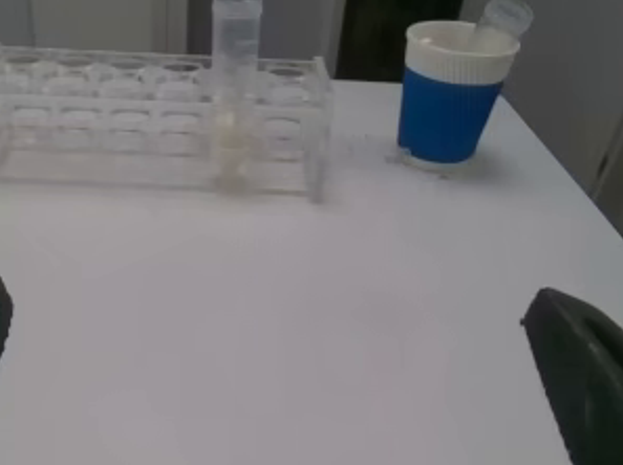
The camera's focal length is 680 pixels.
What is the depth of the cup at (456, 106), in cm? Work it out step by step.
Real size ≈ 10.6 cm
Edges: (451, 165), (465, 21)
Apparent size = √((465 − 451)² + (165 − 21)²) = 145 px
Distance = focal length × real size / apparent size = 680 × 10.6 / 145 = 49.7 cm
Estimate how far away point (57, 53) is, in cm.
48.4
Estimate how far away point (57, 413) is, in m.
0.305
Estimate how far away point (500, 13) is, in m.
0.455
